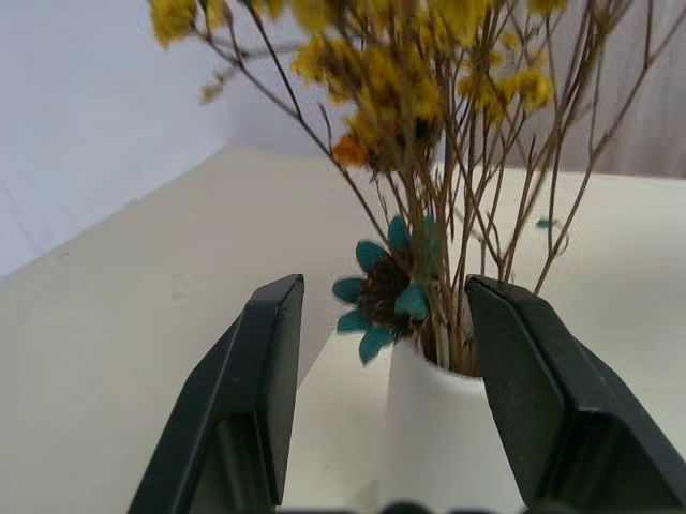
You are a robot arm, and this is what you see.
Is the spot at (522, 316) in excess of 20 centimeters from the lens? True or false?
false
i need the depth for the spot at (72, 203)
About 54.0 centimeters.
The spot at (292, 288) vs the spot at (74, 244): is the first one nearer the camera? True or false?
true
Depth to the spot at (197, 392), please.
6.4 centimeters, roughly.
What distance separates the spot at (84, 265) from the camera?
Close to 49.2 centimeters.
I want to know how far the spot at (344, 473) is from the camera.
Somewhere near 25.7 centimeters.
